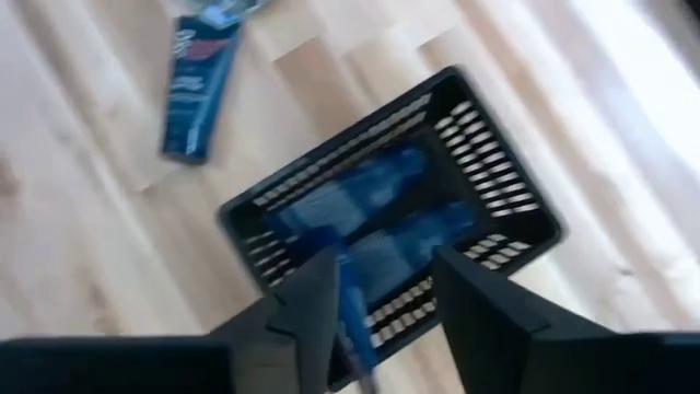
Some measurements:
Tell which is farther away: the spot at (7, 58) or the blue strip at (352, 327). spot at (7, 58)
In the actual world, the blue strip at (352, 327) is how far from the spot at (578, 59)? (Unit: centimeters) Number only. 24
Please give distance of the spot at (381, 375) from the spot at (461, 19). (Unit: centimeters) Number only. 25
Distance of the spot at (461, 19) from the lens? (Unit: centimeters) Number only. 25
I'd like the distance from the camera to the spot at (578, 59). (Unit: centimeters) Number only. 25
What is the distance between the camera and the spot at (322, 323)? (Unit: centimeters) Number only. 8
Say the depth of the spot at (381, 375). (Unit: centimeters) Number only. 23
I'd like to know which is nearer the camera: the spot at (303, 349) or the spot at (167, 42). spot at (303, 349)
